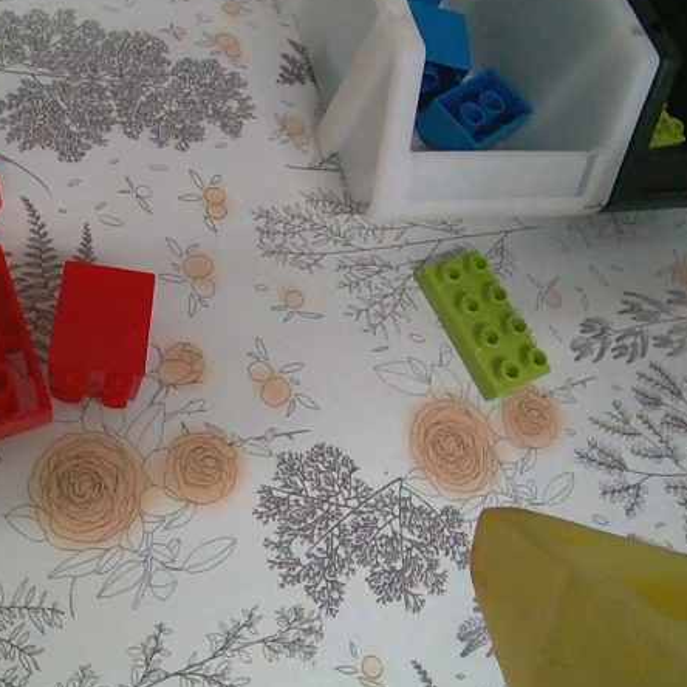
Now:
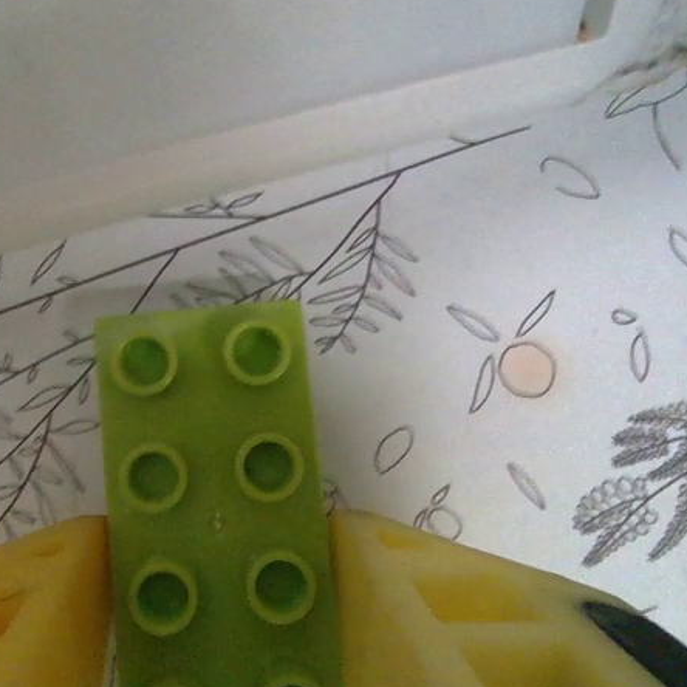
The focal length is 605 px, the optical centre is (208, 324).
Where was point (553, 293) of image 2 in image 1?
[557, 277]
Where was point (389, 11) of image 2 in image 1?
[543, 174]
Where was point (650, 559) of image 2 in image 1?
[592, 362]
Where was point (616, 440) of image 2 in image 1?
[579, 325]
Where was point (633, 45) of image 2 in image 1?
[588, 197]
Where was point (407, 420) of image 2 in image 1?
[516, 306]
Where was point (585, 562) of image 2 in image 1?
[574, 359]
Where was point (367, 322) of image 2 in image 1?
[502, 274]
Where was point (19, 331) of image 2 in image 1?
[391, 254]
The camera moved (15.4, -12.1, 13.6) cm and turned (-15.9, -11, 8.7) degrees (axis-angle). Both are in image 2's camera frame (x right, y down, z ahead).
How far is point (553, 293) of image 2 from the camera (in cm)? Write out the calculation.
In image 1: (557, 277)
Lens distortion: small
With the camera's turn undone = (557, 277) rotated by (15.9, 11, -8.7) degrees = (745, 0)
Shift in y = 0 - 293 = -293 px
Pixels from centre = 0 - 324 = -324 px
Depth = (focal length * move down - pixels from centre * move ahead) / shift = (605 * (-12.1) - (-324) * 13.6) / (-293) = (-7320.5 - (-4406.4)) / (-293) = -2914.1 / (-293) = 9.9 cm
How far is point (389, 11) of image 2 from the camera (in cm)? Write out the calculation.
In image 1: (543, 174)
Lens distortion: small
With the camera's turn undone = (543, 174) rotated by (15.9, 11, -8.7) degrees = (731, -142)
Shift in x = 731 - 389 = 342 px
Pixels from centre = 731 - 208 = 523 px
Depth = (focal length * move right - pixels from centre * move ahead) / shift = (605 * 15.4 - 523 * 13.6) / 342 = (9317 - 7112.8) / 342 = 2204.2 / 342 = 6.4 cm
